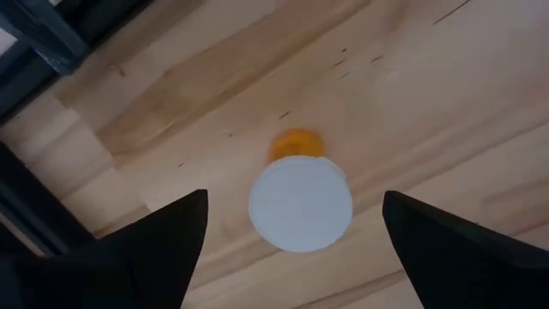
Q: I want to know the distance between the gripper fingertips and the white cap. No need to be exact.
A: 4 mm
